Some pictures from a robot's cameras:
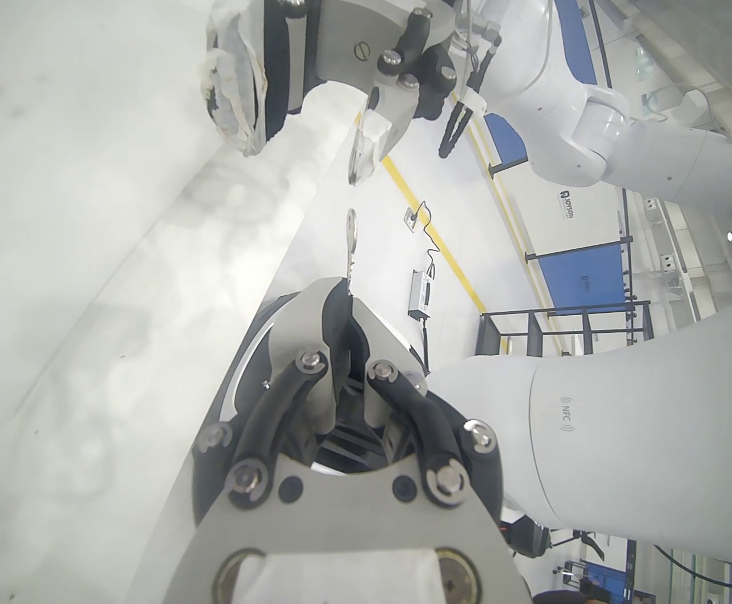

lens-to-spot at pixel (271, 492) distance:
0.06 meters
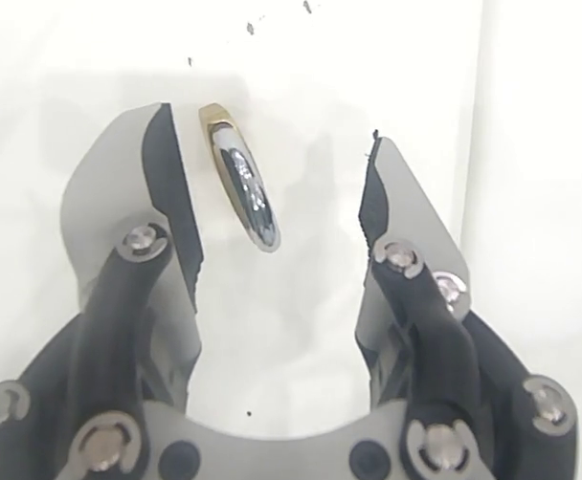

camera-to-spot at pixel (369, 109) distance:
0.17 meters
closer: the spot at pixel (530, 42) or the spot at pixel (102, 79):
the spot at pixel (102, 79)
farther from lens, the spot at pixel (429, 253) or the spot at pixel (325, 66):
the spot at pixel (325, 66)
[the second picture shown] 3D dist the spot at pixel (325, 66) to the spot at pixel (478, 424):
0.13 meters
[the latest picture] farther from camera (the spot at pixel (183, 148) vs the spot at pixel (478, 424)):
the spot at pixel (183, 148)
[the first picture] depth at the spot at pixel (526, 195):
3.04 meters
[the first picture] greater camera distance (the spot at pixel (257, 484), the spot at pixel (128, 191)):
the spot at pixel (128, 191)
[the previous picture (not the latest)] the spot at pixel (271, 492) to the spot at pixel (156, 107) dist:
0.28 meters
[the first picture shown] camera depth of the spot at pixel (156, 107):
0.20 meters
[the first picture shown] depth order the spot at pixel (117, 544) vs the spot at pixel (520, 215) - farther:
the spot at pixel (520, 215)
